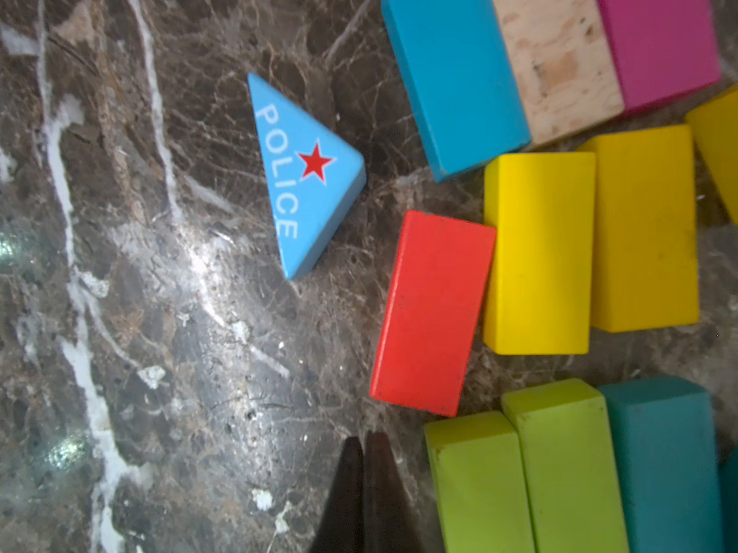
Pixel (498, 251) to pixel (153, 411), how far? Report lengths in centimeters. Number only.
14.1
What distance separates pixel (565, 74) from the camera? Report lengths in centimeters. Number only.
9.6
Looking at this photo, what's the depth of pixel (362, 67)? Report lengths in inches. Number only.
4.3
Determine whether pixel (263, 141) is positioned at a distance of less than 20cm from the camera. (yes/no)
yes
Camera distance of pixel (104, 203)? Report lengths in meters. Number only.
0.116
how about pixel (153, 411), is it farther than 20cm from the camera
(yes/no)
no
